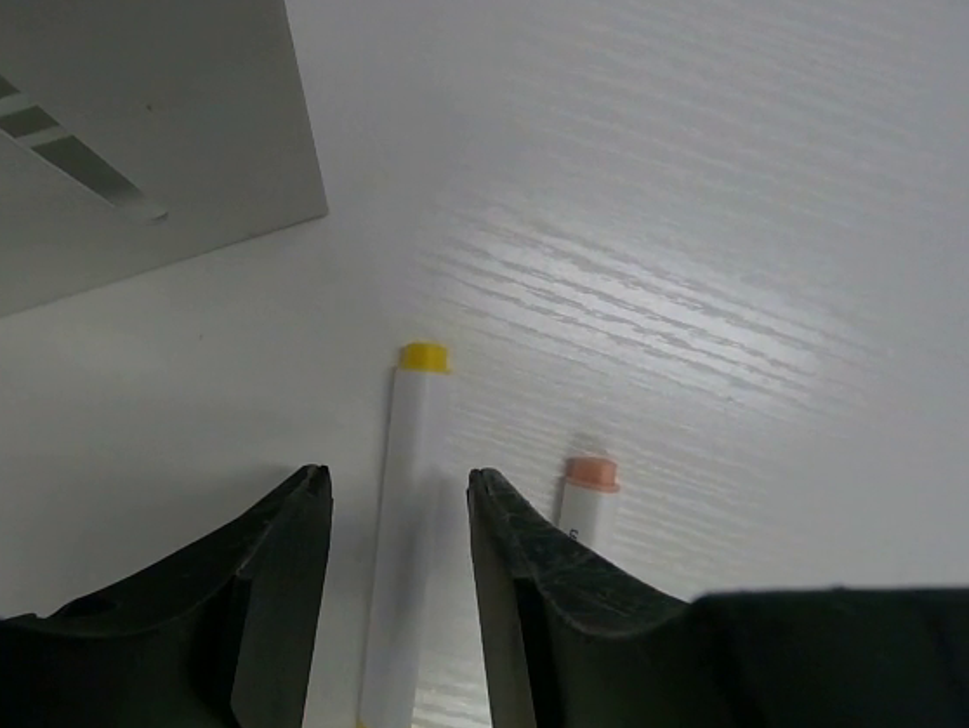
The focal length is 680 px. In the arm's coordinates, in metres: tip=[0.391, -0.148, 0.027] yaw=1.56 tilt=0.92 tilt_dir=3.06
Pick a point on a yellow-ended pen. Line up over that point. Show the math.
Yellow-ended pen: at (421, 391)
Spot straight below the gripper: (393, 474)
Offset right in the picture ≈ 0.007 m
Offset up in the picture ≈ 0.020 m
Picture right, in the arm's axes = (cos(yaw), sin(yaw)) = (cos(1.56), sin(1.56)) = (0.011, 1.000)
Picture up, in the arm's axes = (-sin(yaw), cos(yaw)) = (-1.000, 0.011)
Move = offset right · picture right + offset up · picture up = 0.007 · (0.011, 1.000) + 0.020 · (-1.000, 0.011) = (-0.020, 0.007) m
New position = tip + move = (0.391, -0.148) + (-0.020, 0.007) = (0.371, -0.141) m
Distance to move = √((-0.020)² + 0.007²) = 0.021 m
Lined up already (within 0.02 m)? 0.021 ≥ 0.02, so no
